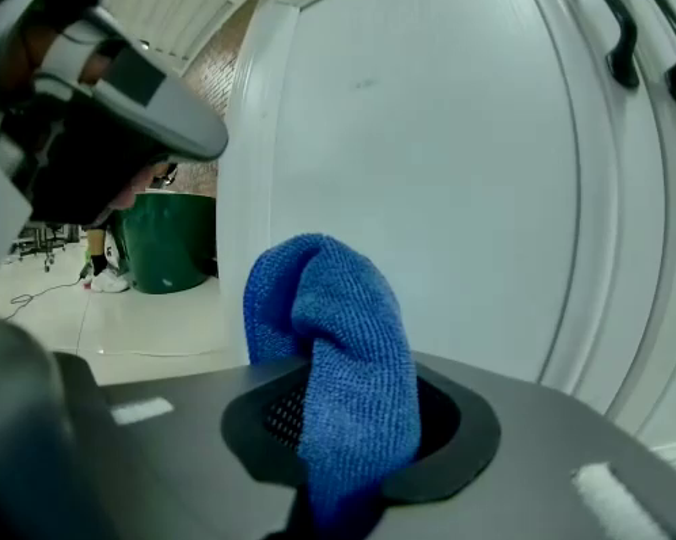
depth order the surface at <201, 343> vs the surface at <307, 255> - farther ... The surface at <201, 343>.
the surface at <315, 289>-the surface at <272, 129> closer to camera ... The surface at <315, 289>.
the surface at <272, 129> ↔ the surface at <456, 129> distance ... 0.14 m.
